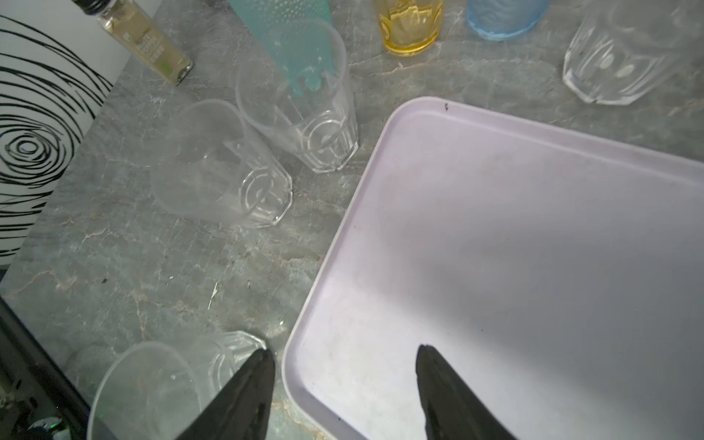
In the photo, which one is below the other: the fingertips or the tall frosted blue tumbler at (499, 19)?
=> The fingertips.
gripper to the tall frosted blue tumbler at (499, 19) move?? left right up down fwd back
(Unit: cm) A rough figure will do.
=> Right by 14 centimetres, up by 14 centimetres, forward by 21 centimetres.
